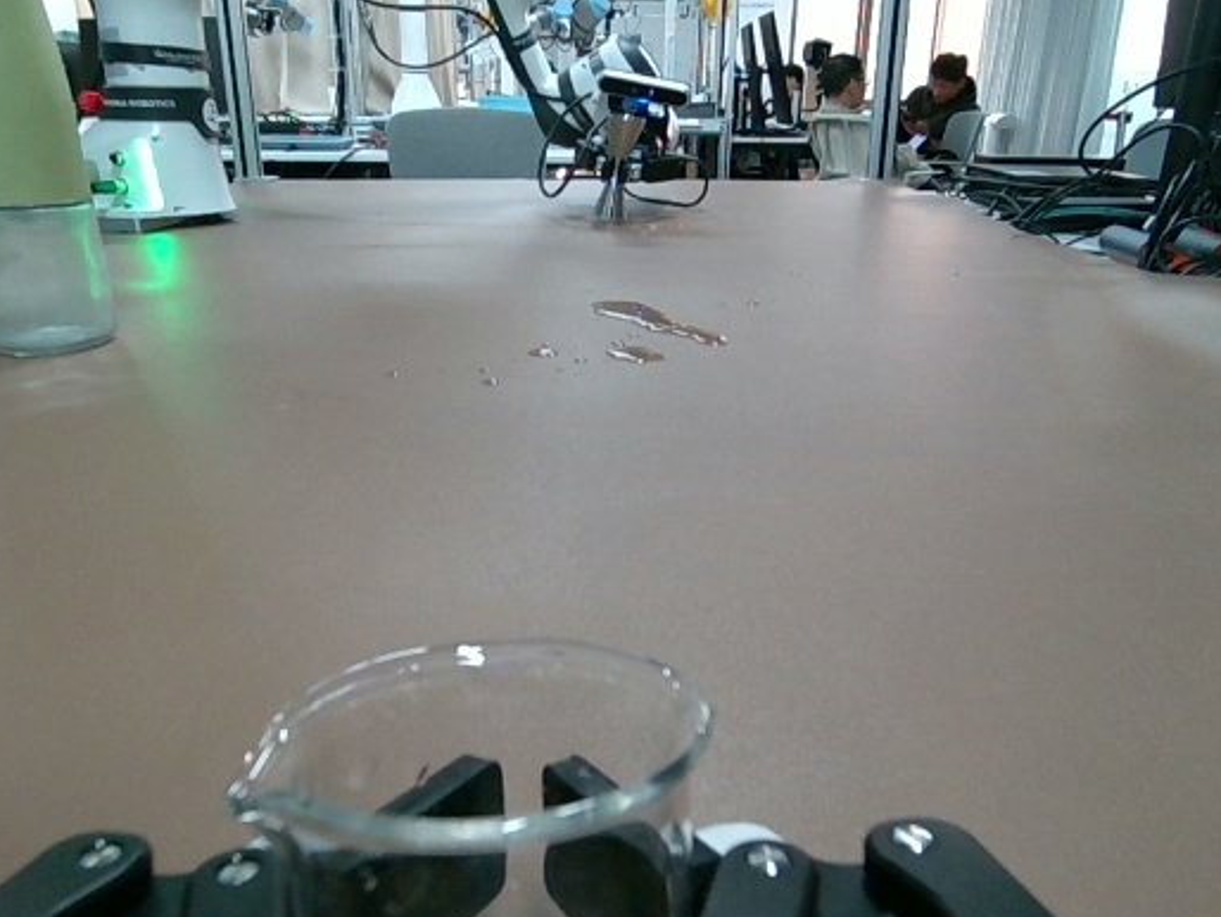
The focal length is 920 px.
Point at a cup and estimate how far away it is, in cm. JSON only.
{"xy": [419, 887], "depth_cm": 10.8}
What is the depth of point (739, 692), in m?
0.235
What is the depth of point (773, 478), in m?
0.367
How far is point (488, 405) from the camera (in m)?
0.454
